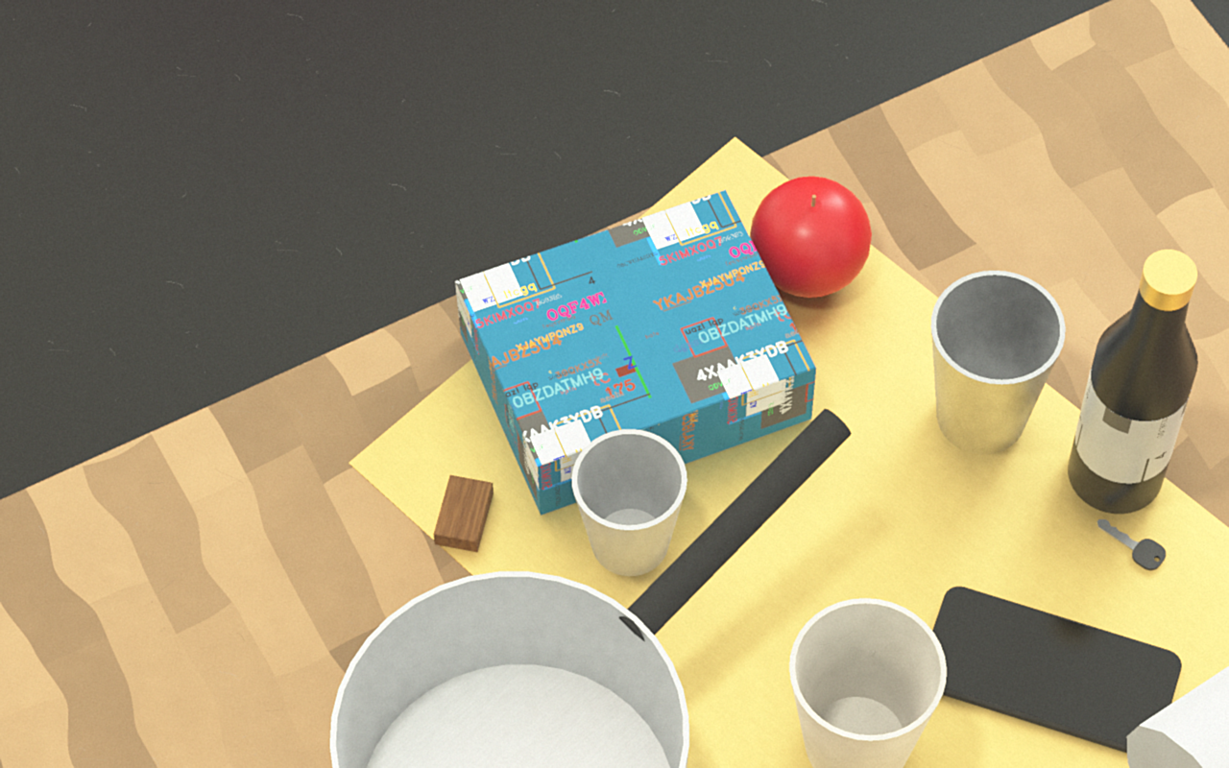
**What's the depth of the phone at [1051, 668] in this frame? (in feet) Number only.**
5.9

**Say which is more distant from the camera: the spot at pixel [344, 222] or the spot at pixel [475, 533].**
spot at pixel [344, 222]

**From this vantage point, how far off is the cup at [629, 498]? (in feet) Number only.**
6.1

**From where the camera stands, is the spot at pixel [957, 444] or the spot at pixel [371, 324] closer?**
spot at pixel [957, 444]

